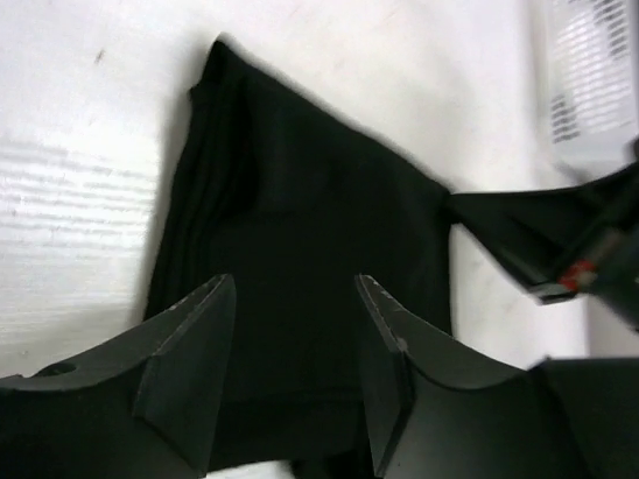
lens-to-shirt @ <302, 205> distance ... 21.8 centimeters.
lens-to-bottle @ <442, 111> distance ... Not in the image.
the point at <422, 176> depth ... 29.5 centimeters.
